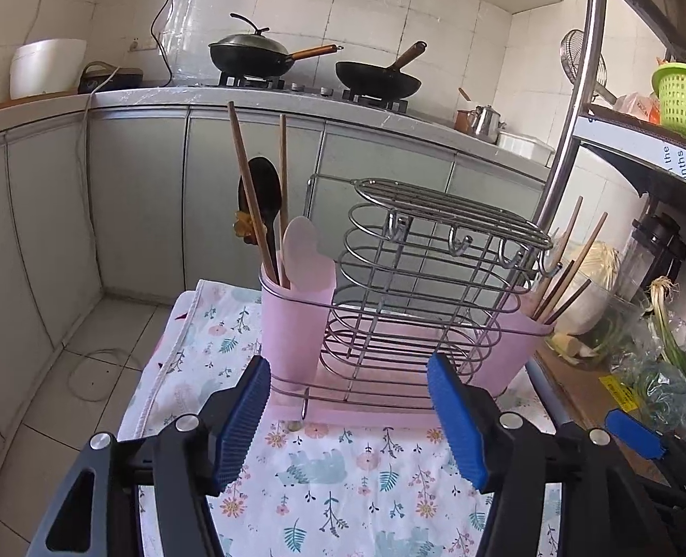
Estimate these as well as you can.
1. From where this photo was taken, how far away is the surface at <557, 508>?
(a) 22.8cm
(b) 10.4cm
a
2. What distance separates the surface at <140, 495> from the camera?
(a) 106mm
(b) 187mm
b
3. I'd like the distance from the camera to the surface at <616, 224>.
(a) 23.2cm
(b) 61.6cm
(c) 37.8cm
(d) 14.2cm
b
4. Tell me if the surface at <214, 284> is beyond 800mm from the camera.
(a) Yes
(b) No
b
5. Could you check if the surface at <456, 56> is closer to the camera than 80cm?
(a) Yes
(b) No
b
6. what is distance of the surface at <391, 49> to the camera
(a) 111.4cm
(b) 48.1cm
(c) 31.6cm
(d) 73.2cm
a
